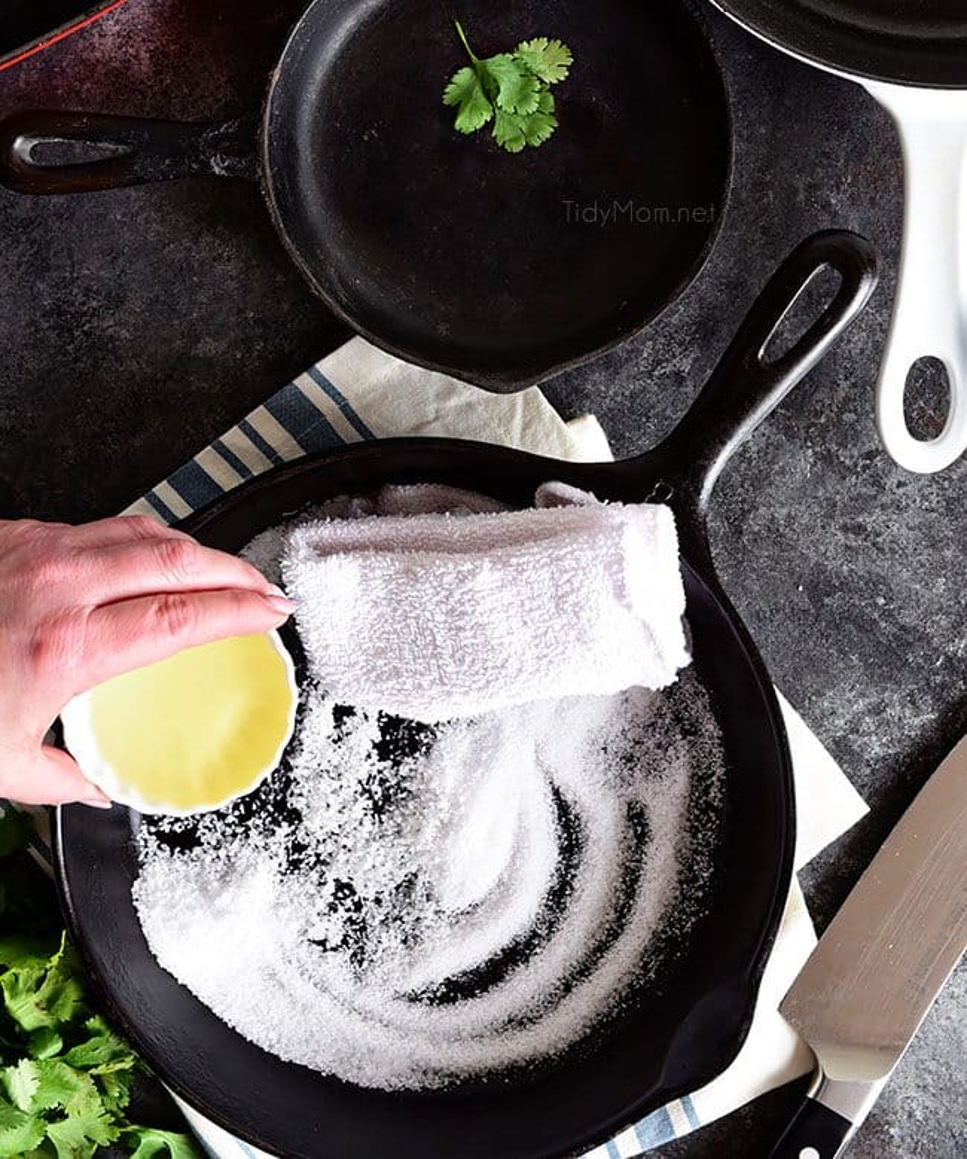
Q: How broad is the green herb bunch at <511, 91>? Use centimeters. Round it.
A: 5
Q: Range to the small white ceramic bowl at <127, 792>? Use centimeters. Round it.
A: 74
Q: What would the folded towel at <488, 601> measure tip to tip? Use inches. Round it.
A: 6
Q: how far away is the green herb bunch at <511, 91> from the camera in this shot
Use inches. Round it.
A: 31
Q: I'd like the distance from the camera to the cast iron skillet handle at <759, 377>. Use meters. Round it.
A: 0.74
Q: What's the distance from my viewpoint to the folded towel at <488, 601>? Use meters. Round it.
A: 0.73
